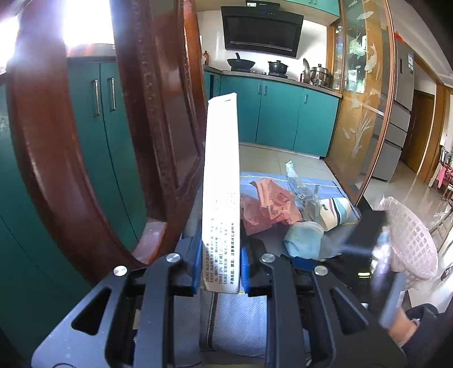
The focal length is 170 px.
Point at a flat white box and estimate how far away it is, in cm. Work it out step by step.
Location: (222, 198)
Edges: (203, 193), (239, 193)
Span in pixels = 239 - 203 = 36 px
True span ≈ 2.3 cm
Distance = focal length * true span / span in pixels = 170 * 2.3 / 36 = 10.9 cm
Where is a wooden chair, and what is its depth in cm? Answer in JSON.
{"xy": [158, 141], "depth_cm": 17.3}
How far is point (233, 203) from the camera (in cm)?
10.4
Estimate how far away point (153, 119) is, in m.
0.162
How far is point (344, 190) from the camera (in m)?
1.255
